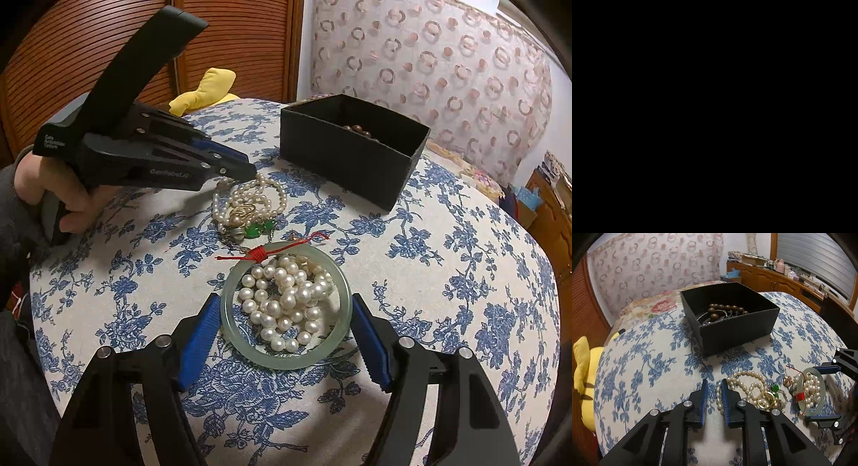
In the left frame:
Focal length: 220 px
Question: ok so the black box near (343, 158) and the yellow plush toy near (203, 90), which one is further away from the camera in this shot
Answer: The yellow plush toy is further.

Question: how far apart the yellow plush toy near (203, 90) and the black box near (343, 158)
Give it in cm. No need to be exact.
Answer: 57 cm

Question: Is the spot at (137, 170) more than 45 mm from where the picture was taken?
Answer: yes

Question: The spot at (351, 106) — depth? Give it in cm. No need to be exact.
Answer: It's roughly 24 cm from the lens.

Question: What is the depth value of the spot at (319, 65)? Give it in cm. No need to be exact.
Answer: It's 164 cm away.

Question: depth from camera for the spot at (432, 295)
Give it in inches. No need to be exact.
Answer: That's 5 in.

